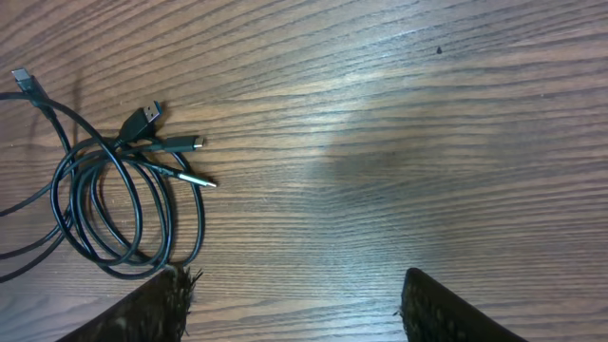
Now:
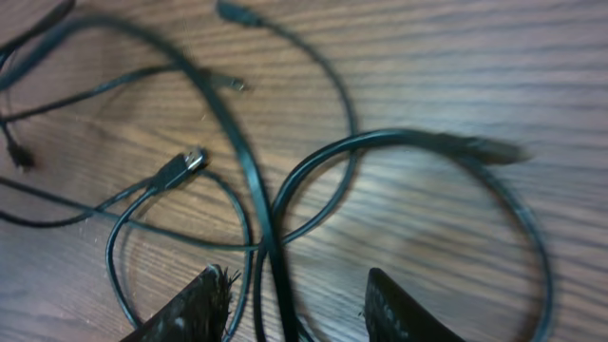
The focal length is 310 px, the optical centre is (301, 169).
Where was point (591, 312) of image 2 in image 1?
[423, 134]
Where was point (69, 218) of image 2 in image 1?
[51, 228]
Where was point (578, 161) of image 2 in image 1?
[388, 35]
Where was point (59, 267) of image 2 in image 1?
[63, 269]
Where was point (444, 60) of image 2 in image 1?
out of view
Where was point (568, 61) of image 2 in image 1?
out of view
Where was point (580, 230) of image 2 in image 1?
[403, 83]
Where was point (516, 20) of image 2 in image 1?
out of view
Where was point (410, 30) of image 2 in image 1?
out of view
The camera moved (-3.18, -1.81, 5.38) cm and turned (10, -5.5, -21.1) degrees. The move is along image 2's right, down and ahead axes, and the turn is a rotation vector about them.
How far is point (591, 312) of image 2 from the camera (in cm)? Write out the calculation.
Same point in image 1: (423, 134)
Lens distortion: small
Corrected for the turn = (423, 134) rotated by (-10, 5.5, 21.1) degrees = (454, 241)
Disparity in x = 454 − 591 = -137 px
Pixels from centre = 454 − 301 = 153 px
Depth = (focal length × move right − pixels from centre × move ahead) ÷ disparity = (310 × (-3.18) − 153 × 5.38) ÷ (-137) = (-985.8 − 823.14) ÷ (-137) = -1808.94 ÷ (-137) = 13.2 cm
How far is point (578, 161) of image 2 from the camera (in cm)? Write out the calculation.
Same point in image 1: (388, 35)
Lens distortion: small
Corrected for the turn = (388, 35) rotated by (-10, 5.5, 21.1) degrees = (448, 135)
Disparity in x = 448 − 578 = -130 px
Pixels from centre = 448 − 301 = 147 px
Depth = (focal length × move right − pixels from centre × move ahead) ÷ disparity = (310 × (-3.18) − 147 × 5.38) ÷ (-130) = (-985.8 − 790.86) ÷ (-130) = -1776.66 ÷ (-130) = 13.7 cm
